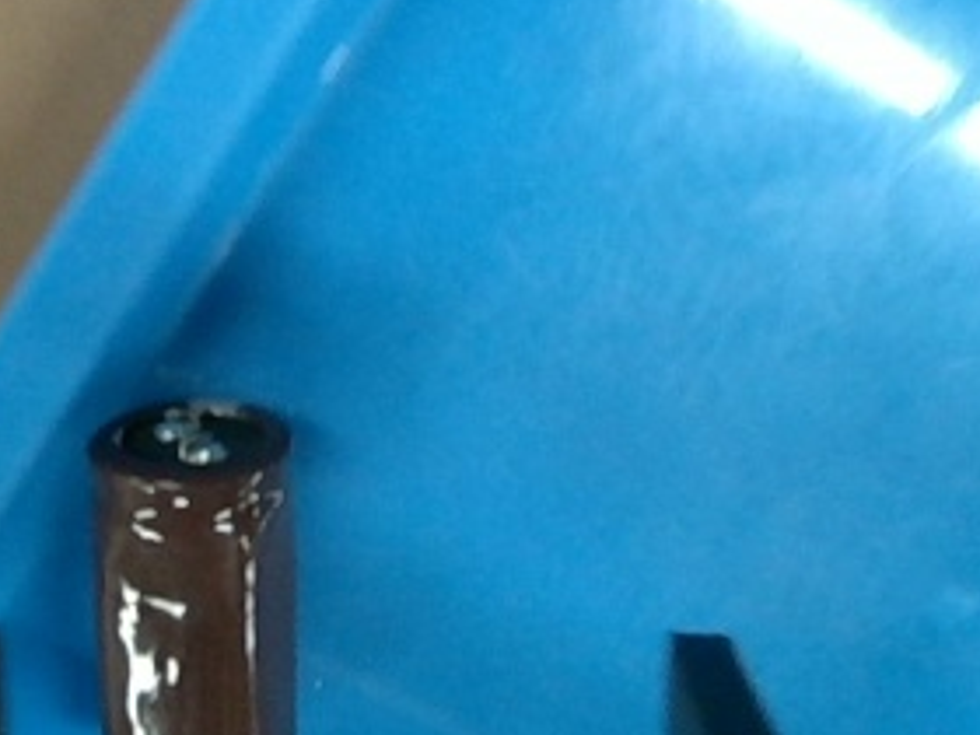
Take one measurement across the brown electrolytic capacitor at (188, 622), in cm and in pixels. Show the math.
Physical size ≈ 2.6 cm
Opposite edges: (98, 626), (294, 619)
Size in pixels = √((294 - 98)² + (626 - 619)²) = 196 px
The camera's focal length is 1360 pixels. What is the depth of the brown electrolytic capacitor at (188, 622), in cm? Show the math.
Distance = focal length · physical size / size in pixels = 1360 · 2.6 / 196 = 18.0 cm
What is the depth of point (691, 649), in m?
0.146
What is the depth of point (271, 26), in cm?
16.4
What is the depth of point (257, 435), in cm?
18.3
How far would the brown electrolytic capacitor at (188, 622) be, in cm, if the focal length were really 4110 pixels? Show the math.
Distance = focal length · physical size / size in pixels = 4110 · 2.6 / 196 = 54.5 cm
